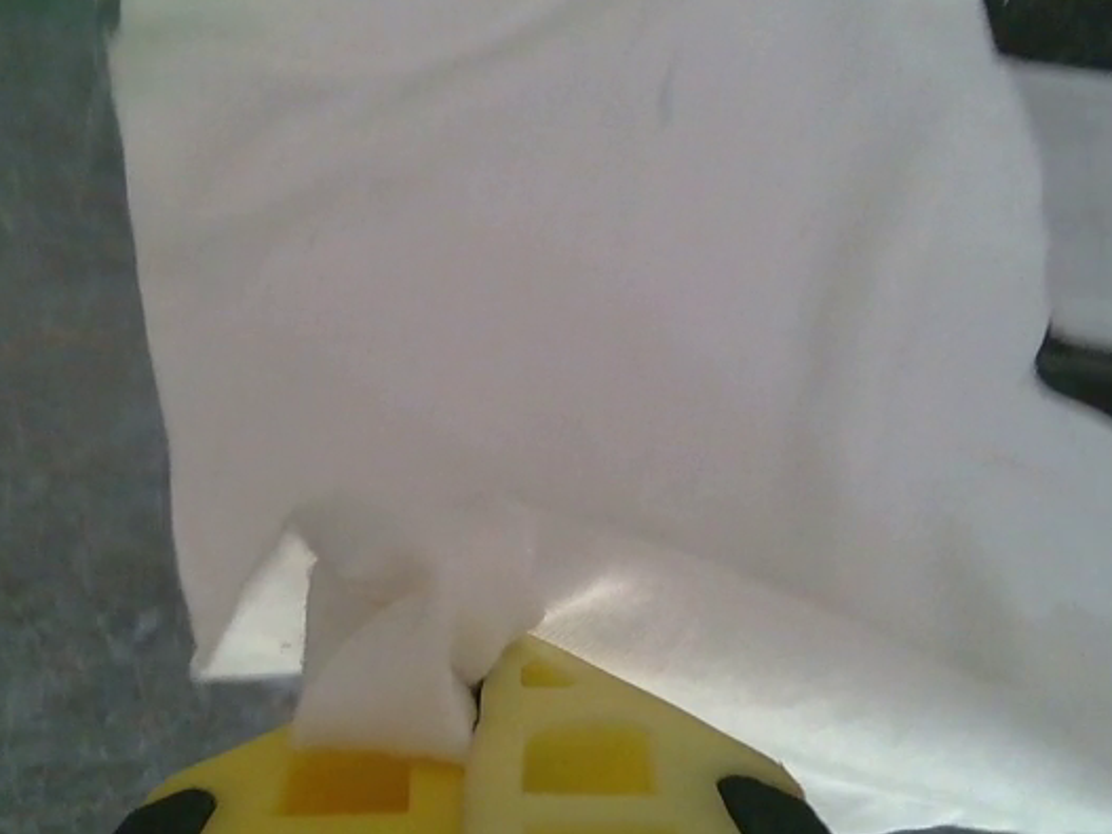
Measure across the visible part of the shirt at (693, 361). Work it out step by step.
Real size ≈ 21.3 cm
Edges: (152, 361), (1032, 361)
Size in pixels = 1032 − 152 = 880 px
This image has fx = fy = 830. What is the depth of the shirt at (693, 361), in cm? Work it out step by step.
Depth = focal length × real size / size in pixels = 830 × 21.3 / 880 = 20.1 cm
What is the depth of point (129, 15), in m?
0.20
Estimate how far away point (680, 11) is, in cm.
19.6
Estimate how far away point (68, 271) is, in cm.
19.8
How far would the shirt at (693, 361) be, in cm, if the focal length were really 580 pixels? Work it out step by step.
Depth = focal length × real size / size in pixels = 580 × 21.3 / 880 = 14.0 cm
